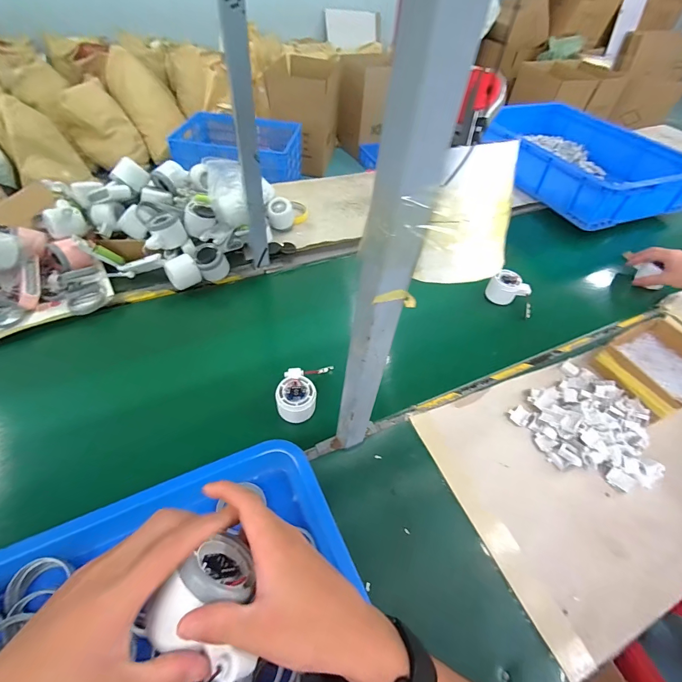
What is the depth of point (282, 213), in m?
0.79
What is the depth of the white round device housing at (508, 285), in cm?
75.1
